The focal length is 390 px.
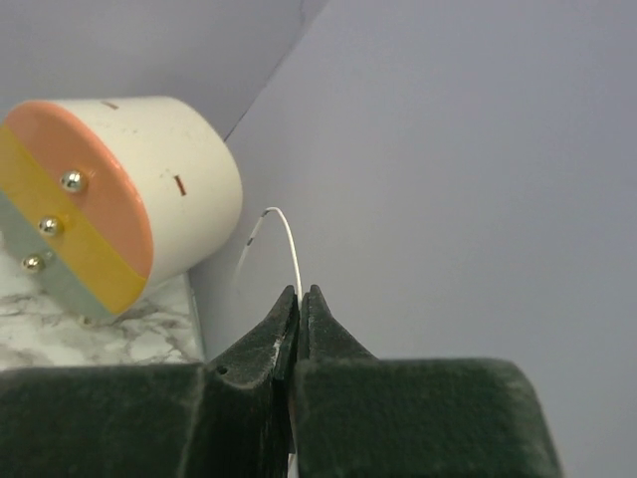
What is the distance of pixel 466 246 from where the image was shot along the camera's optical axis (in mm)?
366

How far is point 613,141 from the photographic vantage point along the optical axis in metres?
0.292

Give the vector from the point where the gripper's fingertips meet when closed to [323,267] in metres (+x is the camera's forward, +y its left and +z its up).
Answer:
(0.337, -0.009, -0.012)

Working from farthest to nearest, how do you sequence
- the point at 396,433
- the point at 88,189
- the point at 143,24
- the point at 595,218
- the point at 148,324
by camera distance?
the point at 148,324
the point at 143,24
the point at 88,189
the point at 595,218
the point at 396,433

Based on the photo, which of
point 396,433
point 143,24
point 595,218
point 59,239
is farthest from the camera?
point 143,24

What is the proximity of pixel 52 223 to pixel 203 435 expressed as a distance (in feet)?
1.490

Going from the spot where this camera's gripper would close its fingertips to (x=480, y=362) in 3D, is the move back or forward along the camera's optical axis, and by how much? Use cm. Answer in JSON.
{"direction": "back", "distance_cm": 11.5}

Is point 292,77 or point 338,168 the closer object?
point 338,168

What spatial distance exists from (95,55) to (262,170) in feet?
0.856

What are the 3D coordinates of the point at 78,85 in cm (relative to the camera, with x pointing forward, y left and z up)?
(52.2, 33.0, 21.2)

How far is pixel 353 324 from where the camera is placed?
1.463 feet

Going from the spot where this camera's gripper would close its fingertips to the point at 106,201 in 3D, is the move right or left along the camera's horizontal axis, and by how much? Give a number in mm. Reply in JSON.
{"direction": "left", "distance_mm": 202}

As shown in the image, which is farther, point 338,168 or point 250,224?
point 250,224

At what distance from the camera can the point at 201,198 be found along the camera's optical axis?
443mm

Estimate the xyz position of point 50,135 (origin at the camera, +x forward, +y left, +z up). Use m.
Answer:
(0.372, 0.262, 0.102)

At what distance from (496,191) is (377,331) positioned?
0.609ft

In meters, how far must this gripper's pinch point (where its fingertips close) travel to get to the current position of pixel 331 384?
0.117

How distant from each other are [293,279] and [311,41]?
33.6 centimetres

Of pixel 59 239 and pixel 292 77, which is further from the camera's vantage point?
pixel 292 77

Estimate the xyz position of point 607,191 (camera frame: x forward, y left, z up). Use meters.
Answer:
(0.293, -0.217, 0.038)

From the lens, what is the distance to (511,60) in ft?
1.143

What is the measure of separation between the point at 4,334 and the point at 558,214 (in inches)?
23.04

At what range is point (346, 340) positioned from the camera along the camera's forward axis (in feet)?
0.295

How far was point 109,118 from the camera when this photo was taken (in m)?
0.391

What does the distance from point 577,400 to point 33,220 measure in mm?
552

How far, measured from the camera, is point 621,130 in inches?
11.38

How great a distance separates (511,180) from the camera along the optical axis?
34.2cm
